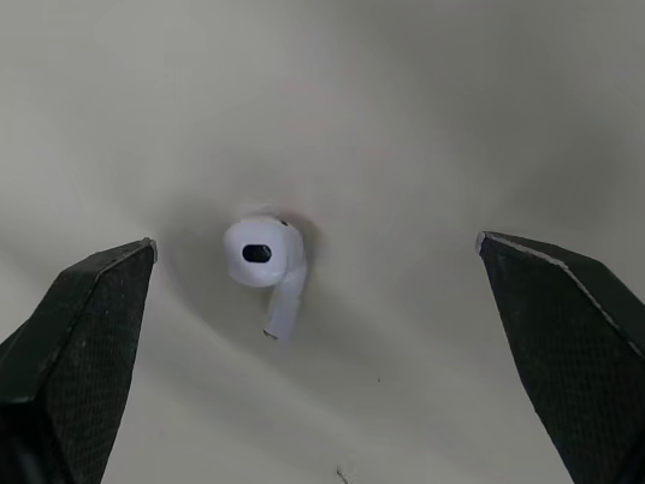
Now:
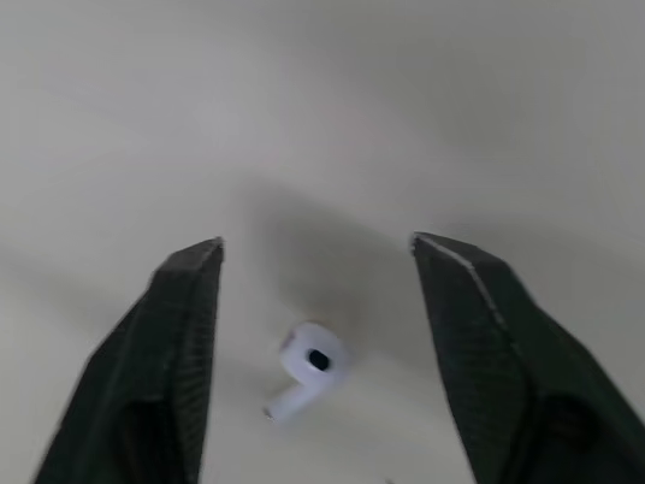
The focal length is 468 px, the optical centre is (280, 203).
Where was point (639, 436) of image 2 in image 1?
on the gripper
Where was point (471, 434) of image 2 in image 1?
on the gripper
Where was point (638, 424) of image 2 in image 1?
on the gripper
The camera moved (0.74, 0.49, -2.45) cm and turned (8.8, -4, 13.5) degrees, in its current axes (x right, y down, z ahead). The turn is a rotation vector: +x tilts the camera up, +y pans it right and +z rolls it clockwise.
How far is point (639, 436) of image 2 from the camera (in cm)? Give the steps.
Match in image 1: it moves with the camera, so can't triangulate
Estimated depth ~ 6.1 cm
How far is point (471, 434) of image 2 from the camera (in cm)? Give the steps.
Match in image 1: it moves with the camera, so can't triangulate
Estimated depth ~ 7.5 cm
